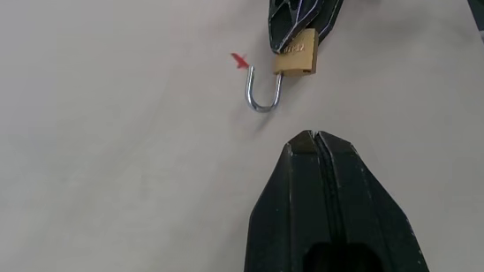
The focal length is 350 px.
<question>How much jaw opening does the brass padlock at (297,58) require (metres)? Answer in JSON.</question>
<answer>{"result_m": 0.017}</answer>
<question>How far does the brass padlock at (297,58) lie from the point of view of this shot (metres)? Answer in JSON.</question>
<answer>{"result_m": 0.171}</answer>
